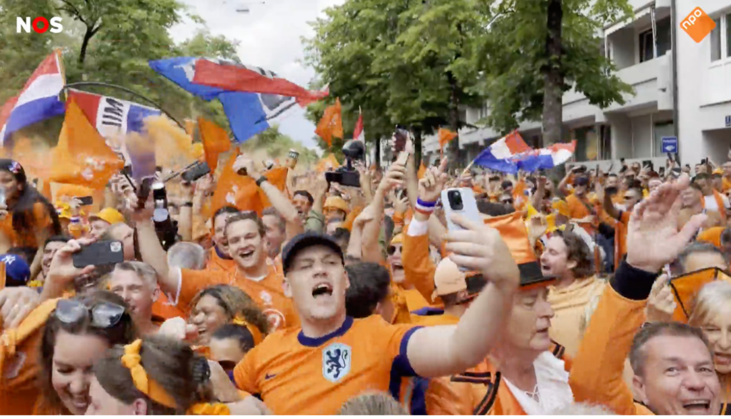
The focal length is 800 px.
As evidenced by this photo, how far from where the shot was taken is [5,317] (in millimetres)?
3061

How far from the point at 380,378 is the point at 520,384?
1.80 ft

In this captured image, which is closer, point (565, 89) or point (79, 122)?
point (79, 122)

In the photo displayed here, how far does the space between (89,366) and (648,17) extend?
82.5 ft

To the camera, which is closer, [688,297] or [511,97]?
[688,297]

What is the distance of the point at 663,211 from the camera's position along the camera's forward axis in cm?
276

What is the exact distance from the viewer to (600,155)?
103 feet

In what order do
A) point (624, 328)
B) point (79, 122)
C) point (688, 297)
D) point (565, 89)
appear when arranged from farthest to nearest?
point (565, 89) > point (79, 122) > point (688, 297) > point (624, 328)

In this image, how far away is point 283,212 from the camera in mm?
5590

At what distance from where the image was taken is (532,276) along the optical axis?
9.07 ft

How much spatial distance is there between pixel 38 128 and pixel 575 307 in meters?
12.4

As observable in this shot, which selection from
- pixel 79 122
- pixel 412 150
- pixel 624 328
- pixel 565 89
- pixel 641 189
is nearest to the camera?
pixel 624 328

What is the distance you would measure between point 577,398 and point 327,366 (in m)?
0.89

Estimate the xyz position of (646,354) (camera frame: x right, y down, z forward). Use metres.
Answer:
(1.00, 0.52, 2.85)

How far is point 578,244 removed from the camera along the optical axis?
4445 millimetres

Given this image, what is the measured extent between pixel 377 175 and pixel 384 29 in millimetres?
14936

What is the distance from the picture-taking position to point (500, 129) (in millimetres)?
22594

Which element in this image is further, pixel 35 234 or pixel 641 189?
pixel 641 189

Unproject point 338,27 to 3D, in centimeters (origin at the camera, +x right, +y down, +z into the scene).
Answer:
(-100, -669, 2956)

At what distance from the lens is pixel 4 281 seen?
338 centimetres

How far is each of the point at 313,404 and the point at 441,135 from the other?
867 centimetres

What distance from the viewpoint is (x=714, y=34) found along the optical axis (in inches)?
827

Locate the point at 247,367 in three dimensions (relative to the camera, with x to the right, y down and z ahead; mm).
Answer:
(-446, 598, 3041)
